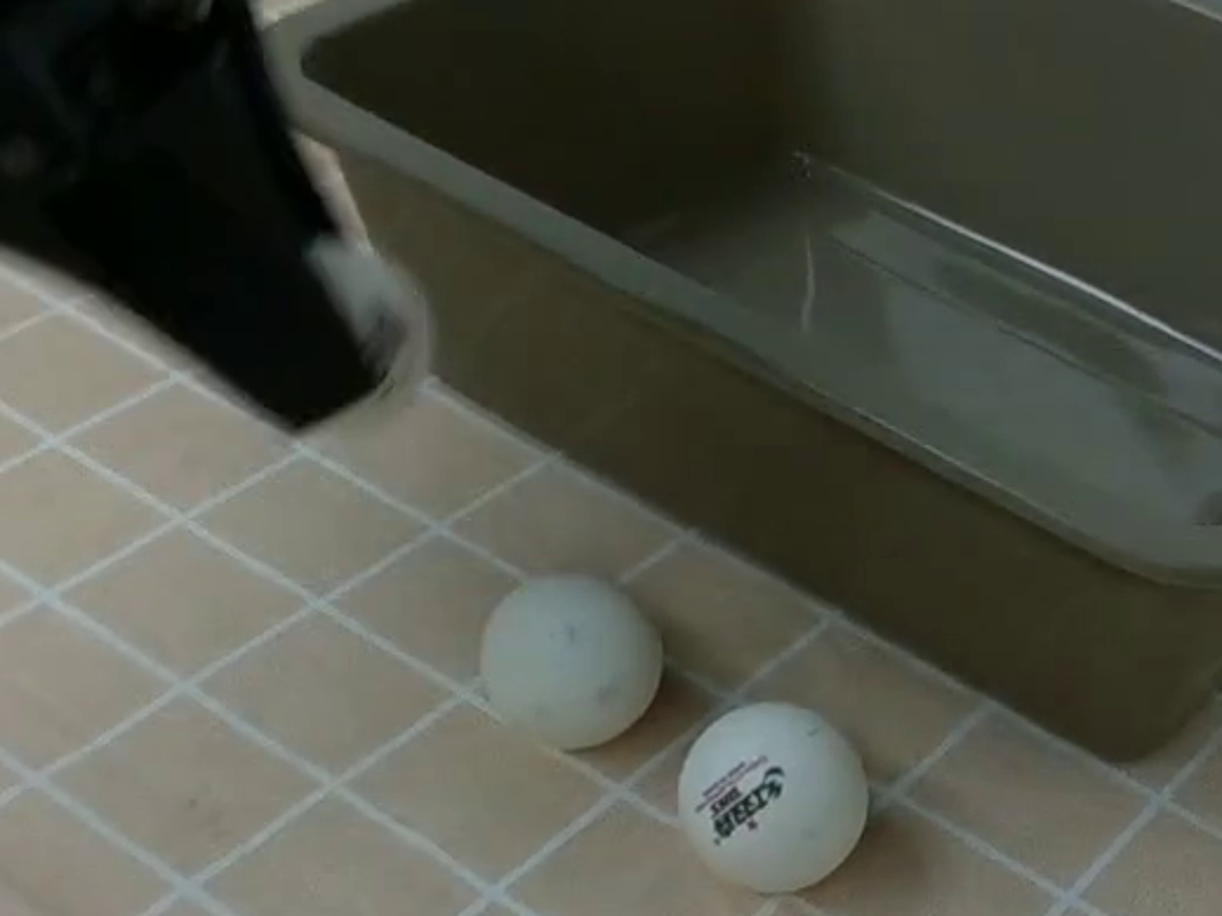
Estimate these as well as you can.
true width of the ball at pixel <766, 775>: 4.0 cm.
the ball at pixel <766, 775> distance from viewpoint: 43.9 cm.
